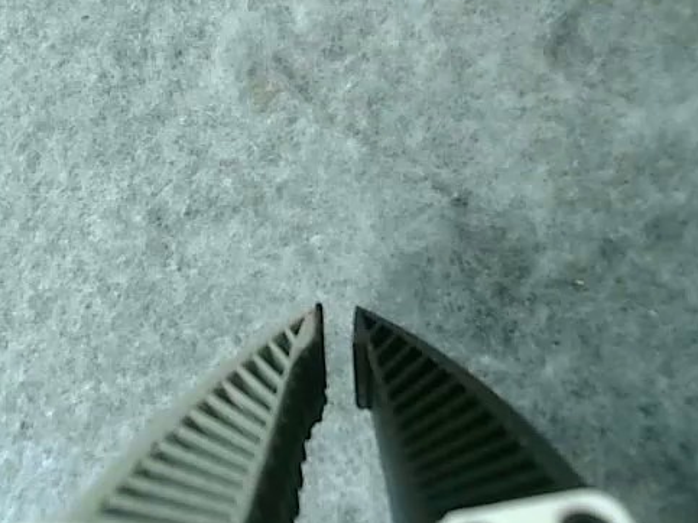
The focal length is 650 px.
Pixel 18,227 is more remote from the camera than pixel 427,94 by 3.4 cm.
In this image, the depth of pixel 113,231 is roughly 16.4 cm.
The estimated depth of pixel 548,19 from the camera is 13.3 cm.
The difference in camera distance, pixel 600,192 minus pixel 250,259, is -2.4 cm.
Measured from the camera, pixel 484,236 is 13.2 cm away.
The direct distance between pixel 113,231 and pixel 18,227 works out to 2.9 cm.
